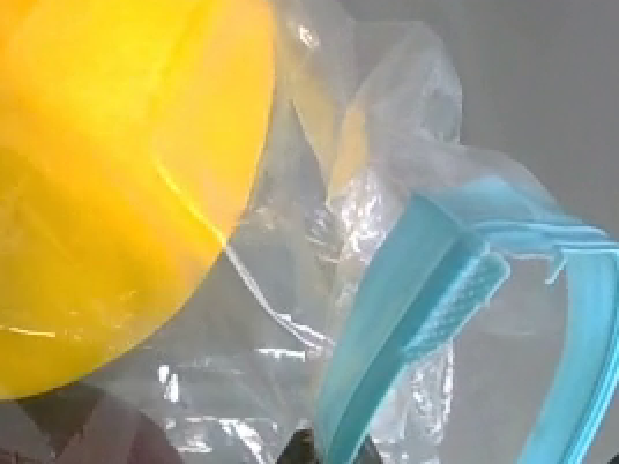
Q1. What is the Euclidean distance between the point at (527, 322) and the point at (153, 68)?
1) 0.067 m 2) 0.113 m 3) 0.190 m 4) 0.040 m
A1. 3

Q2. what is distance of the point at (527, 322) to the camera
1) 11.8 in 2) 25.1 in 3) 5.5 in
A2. 1

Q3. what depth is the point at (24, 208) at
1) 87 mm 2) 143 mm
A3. 2

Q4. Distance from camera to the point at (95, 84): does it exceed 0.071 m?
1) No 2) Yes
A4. 2

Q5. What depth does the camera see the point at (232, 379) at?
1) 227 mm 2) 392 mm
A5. 1

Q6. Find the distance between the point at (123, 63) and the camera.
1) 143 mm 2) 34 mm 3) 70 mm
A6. 1

